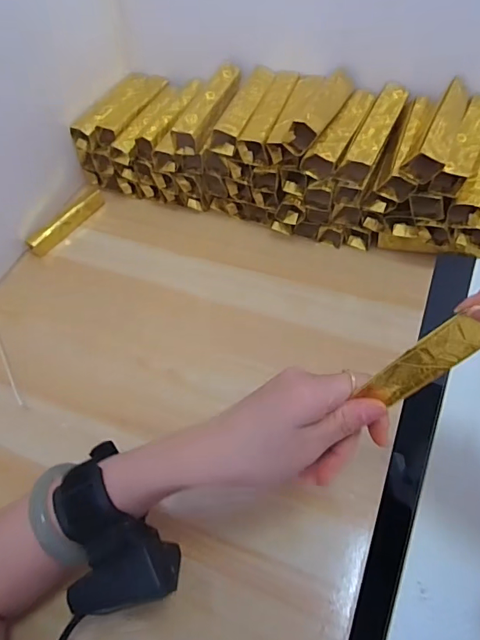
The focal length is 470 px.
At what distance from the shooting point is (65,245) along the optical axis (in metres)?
0.57

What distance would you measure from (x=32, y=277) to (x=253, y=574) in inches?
15.59

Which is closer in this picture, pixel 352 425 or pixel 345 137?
pixel 352 425

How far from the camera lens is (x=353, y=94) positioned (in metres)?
0.51

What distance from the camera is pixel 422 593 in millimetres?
327

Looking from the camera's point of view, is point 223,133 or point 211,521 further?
point 223,133

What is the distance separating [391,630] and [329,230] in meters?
0.38

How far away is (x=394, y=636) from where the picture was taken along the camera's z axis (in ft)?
1.03

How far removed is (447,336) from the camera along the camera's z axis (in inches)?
9.91

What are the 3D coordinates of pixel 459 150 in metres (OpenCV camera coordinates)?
(0.205, -0.158, 0.435)

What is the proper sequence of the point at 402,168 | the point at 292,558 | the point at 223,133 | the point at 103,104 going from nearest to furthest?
1. the point at 292,558
2. the point at 402,168
3. the point at 223,133
4. the point at 103,104

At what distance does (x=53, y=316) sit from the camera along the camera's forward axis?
0.50 metres

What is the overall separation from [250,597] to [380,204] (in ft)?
1.24

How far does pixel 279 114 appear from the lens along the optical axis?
0.50m

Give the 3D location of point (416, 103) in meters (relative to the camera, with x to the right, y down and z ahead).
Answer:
(0.187, -0.228, 0.492)

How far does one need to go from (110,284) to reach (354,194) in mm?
285

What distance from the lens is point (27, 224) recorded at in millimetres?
567

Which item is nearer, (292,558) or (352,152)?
(292,558)

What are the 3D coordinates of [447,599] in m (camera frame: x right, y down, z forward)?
(0.145, 0.195, 0.325)

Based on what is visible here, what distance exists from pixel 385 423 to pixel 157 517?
0.19 metres

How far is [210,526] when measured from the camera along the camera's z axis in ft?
1.17

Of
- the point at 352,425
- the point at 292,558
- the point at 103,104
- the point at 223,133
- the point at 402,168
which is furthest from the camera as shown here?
the point at 103,104

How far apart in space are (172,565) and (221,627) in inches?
3.48
